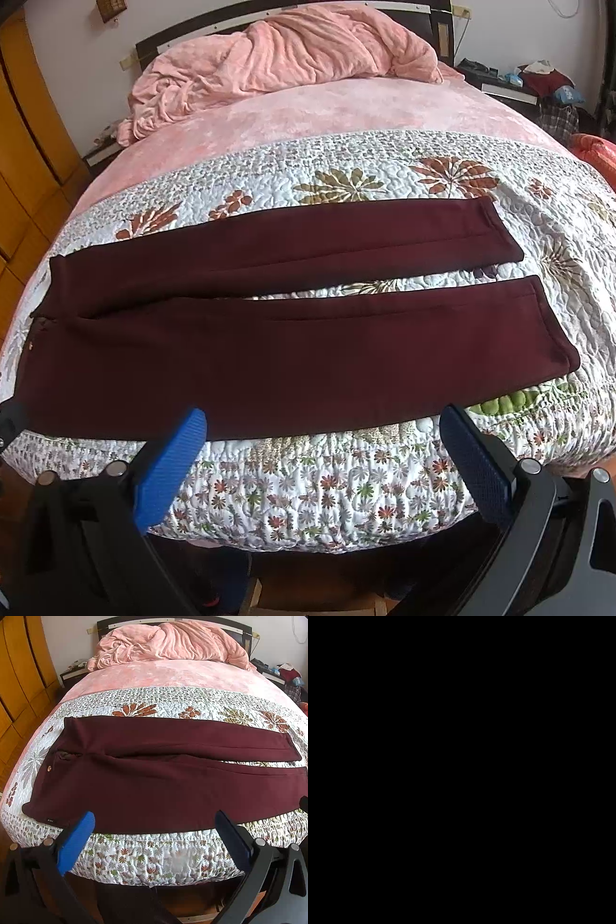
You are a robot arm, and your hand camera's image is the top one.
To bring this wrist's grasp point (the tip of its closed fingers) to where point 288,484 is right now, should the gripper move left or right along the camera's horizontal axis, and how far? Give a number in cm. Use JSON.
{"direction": "left", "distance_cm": 2.6}

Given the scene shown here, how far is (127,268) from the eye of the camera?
400 millimetres

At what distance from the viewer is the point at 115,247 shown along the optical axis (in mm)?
446

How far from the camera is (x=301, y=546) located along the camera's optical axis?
0.209 meters

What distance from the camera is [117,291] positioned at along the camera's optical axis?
36.6 centimetres

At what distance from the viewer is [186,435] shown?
95 millimetres

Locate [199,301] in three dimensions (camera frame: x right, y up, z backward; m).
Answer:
(-0.136, 0.010, -0.349)

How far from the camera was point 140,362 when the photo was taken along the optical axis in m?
0.313

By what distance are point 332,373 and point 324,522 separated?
0.142 metres

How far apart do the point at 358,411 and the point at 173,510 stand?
0.704ft

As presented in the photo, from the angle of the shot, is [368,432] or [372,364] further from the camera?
[372,364]

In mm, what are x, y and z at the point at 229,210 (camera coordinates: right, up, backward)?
(-134, 167, -467)

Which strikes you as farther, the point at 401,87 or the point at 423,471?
the point at 401,87

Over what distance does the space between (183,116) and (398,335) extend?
51.33 inches

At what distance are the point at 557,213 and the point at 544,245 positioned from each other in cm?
13.3

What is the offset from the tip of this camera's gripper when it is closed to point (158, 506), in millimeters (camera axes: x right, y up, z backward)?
(-55, -17, 61)

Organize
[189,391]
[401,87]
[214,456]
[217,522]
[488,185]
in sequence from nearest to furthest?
[217,522]
[214,456]
[189,391]
[488,185]
[401,87]

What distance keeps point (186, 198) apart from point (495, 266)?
0.559 meters

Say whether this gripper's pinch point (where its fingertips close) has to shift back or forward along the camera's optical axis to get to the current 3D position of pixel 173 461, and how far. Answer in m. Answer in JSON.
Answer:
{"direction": "back", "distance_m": 0.044}

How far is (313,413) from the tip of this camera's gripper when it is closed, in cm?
14.1

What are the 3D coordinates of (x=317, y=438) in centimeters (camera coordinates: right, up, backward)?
(0.8, -11.8, -24.6)

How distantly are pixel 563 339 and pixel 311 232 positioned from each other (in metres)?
0.352

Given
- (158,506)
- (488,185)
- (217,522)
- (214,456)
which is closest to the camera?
(158,506)

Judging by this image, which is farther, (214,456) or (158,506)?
(214,456)

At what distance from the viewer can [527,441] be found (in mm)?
186

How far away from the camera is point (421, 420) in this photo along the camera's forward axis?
0.242 m

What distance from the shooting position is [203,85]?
910 millimetres
